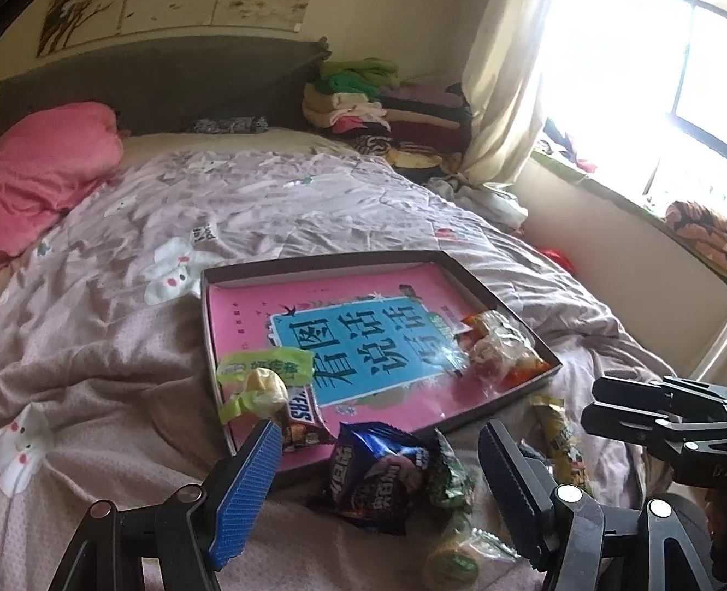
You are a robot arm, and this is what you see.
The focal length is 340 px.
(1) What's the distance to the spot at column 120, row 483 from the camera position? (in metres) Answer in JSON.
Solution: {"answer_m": 0.141}
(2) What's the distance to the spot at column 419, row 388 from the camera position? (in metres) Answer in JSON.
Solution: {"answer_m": 0.276}
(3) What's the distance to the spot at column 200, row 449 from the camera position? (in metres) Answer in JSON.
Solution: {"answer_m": 0.192}
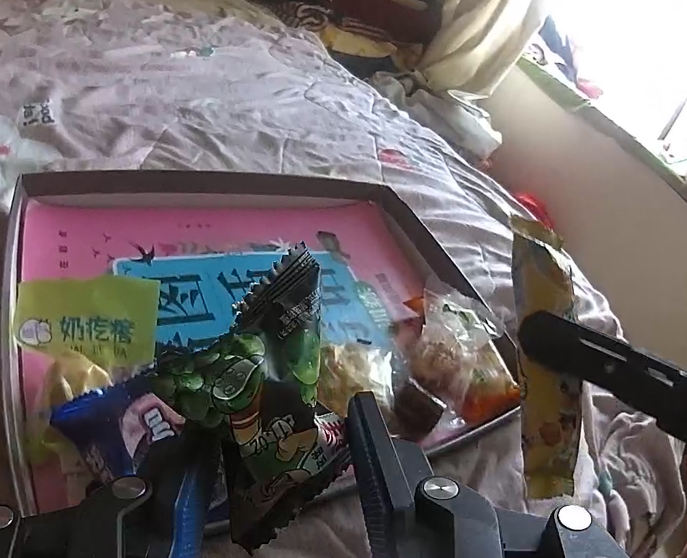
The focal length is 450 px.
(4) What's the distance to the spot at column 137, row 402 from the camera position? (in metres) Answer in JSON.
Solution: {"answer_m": 0.146}
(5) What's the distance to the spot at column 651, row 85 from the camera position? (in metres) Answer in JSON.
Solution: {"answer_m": 1.693}
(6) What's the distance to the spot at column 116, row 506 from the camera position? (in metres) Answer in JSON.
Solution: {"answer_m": 0.067}
